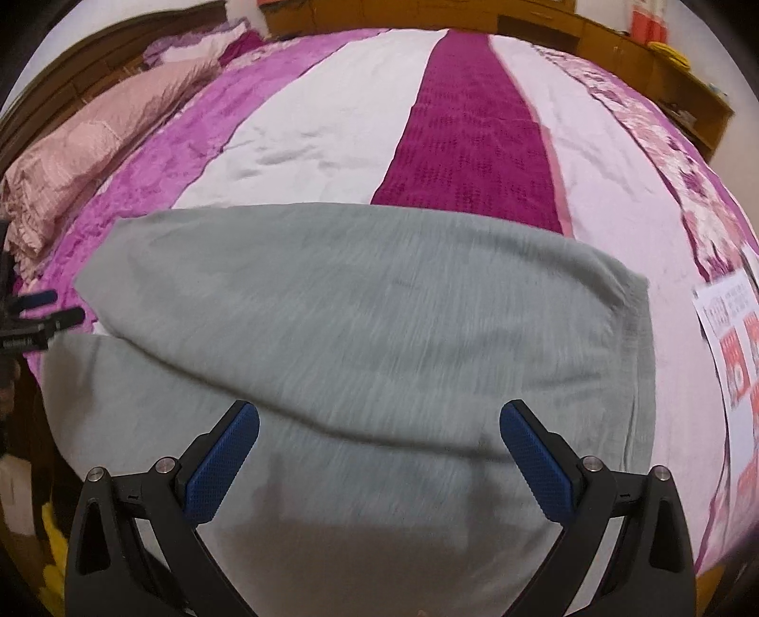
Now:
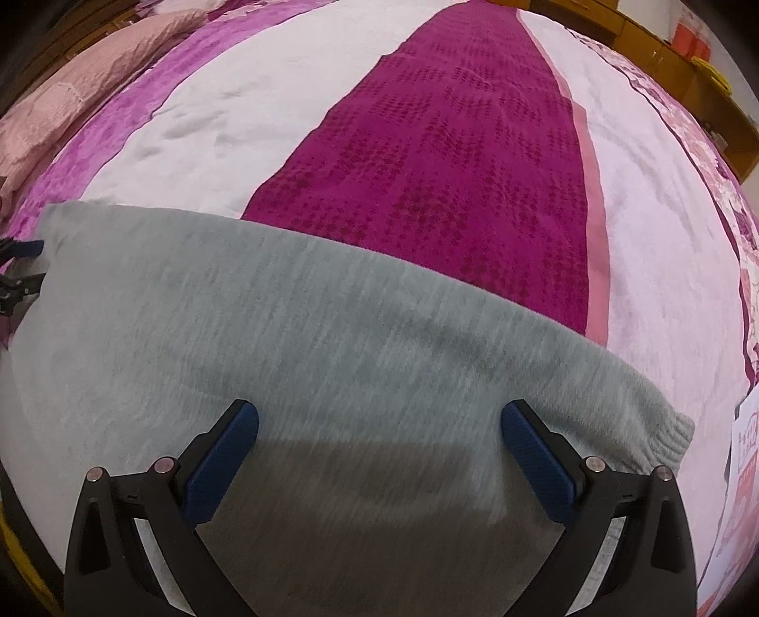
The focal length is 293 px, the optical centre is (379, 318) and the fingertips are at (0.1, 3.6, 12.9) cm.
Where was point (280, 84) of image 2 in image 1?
[348, 129]
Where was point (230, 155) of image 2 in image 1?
[338, 175]
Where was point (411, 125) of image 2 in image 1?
[449, 155]
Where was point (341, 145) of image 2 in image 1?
[413, 169]
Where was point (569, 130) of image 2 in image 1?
[539, 145]
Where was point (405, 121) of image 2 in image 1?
[445, 153]
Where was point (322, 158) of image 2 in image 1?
[405, 176]
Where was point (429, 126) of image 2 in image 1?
[460, 156]
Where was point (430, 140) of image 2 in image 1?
[463, 164]
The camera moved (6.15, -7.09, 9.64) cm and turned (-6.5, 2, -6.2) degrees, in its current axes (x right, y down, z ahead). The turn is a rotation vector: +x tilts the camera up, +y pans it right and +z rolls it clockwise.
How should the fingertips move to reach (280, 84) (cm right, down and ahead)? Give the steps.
Match in image 1: (348, 129)
Lens distortion: too large to triangulate
Depth ≈ 17.8 cm
Right of the camera ≈ -8.4 cm
Down from the camera ≈ -19.7 cm
Offset = (right, down, depth) − fingertips = (-8.4, -19.7, 17.8) − (0.1, 3.6, 12.9) = (-8.5, -23.3, 4.9) cm
Between the fingers? no
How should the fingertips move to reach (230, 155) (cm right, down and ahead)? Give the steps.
Match in image 1: (338, 175)
Lens distortion: too large to triangulate
Depth ≈ 14.3 cm
Right of the camera ≈ -9.2 cm
Down from the camera ≈ -10.0 cm
Offset = (right, down, depth) − fingertips = (-9.2, -10.0, 14.3) − (0.1, 3.6, 12.9) = (-9.3, -13.6, 1.4) cm
Between the fingers? no
